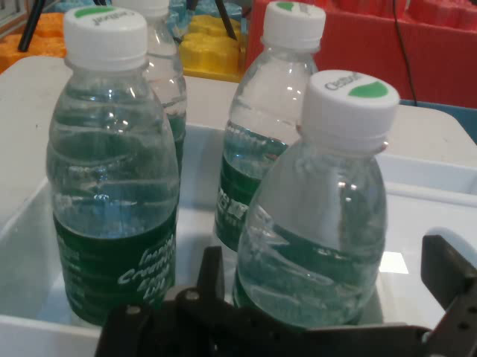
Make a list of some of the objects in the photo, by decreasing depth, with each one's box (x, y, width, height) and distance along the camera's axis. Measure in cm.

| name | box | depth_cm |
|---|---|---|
| yellow plastic block | [179, 15, 65, 67] | 88.8 |
| orange plastic block | [35, 13, 29, 24] | 87.6 |
| red plastic block | [246, 0, 231, 108] | 87.0 |
| orange plastic block | [4, 34, 62, 23] | 78.5 |
| orange plastic block | [0, 43, 31, 30] | 73.2 |
| white plastic tray | [0, 126, 477, 231] | 30.5 |
| clear plastic water bottle | [113, 0, 74, 173] | 26.1 |
| clear plastic water bottle | [212, 1, 114, 294] | 24.8 |
| clear plastic water bottle | [46, 6, 133, 319] | 19.1 |
| clear plastic water bottle | [233, 71, 166, 257] | 16.4 |

